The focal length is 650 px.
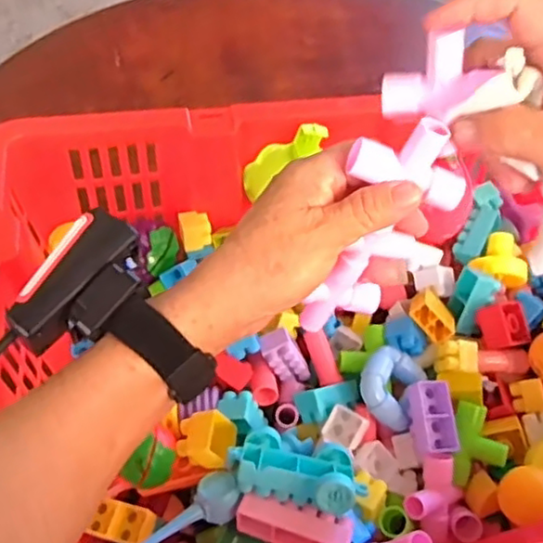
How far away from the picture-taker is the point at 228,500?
0.401 m

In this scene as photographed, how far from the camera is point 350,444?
44.5 cm

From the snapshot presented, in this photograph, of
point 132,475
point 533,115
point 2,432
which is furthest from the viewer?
point 132,475

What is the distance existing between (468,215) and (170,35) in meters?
0.456

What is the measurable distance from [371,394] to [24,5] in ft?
5.030

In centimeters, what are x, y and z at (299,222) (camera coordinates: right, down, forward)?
(1.3, -2.3, 30.5)

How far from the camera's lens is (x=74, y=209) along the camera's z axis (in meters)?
0.502

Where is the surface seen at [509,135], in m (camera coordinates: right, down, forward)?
(0.106, -0.060, 0.296)

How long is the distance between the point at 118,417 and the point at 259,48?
0.619m

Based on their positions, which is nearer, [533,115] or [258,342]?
[533,115]

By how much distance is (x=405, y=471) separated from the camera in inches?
17.69

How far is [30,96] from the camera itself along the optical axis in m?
0.720

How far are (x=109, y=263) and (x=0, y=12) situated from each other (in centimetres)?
154.9

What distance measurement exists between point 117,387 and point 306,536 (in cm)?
17.4

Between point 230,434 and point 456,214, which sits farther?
point 456,214

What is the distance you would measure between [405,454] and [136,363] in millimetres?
238

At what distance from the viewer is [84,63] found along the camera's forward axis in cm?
76.3

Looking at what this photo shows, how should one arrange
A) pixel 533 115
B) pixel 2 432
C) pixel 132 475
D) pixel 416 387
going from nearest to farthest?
pixel 2 432
pixel 533 115
pixel 132 475
pixel 416 387

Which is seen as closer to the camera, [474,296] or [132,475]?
[132,475]

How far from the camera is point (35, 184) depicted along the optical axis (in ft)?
1.545

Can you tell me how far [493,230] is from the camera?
1.713 ft

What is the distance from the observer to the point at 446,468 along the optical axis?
429 mm

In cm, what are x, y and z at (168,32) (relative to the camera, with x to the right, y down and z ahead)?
(-12.6, -29.0, 80.0)
